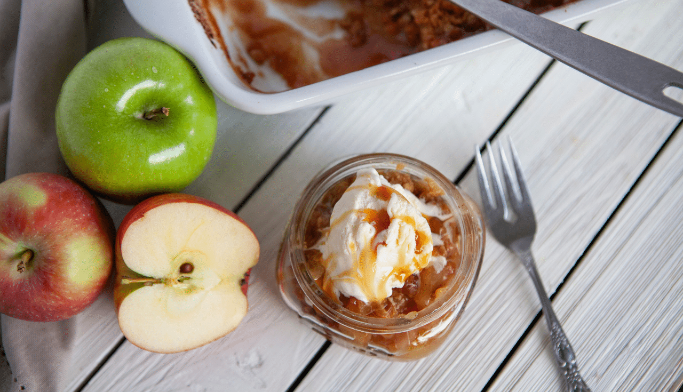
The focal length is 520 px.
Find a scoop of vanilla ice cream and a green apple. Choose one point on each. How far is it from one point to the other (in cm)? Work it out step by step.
Scoop of vanilla ice cream: at (376, 239), depth ≈ 21.4 cm
Green apple: at (136, 119), depth ≈ 23.7 cm
Difference in the image plane ≈ 11.9 cm
Depth difference = 23.7 - 21.4 = 2.3 cm
Distance = sqrt(difference in the image plane^2 + depth difference^2) = sqrt(11.9^2 + 2.3^2) = 12.1 cm
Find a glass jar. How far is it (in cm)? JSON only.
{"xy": [398, 326], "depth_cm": 21.9}
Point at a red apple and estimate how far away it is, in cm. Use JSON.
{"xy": [181, 272], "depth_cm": 24.0}
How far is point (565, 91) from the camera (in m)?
0.289
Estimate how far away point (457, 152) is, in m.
0.283
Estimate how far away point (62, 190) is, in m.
0.236
